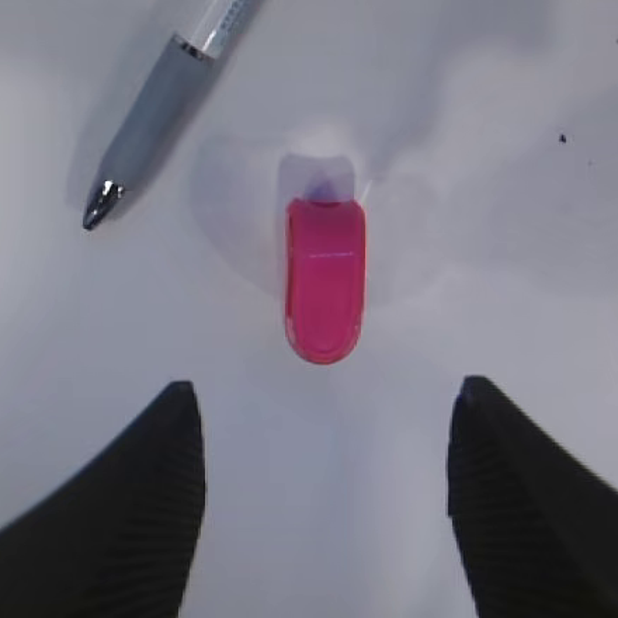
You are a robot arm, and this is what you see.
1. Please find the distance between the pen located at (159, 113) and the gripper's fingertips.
9.1 cm.
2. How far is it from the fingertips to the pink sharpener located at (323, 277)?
4.9 cm.
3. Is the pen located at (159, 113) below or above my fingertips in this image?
Above.
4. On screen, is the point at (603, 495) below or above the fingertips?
Below.
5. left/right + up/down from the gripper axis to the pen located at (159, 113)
4.0 cm to the left, 3.4 cm up.
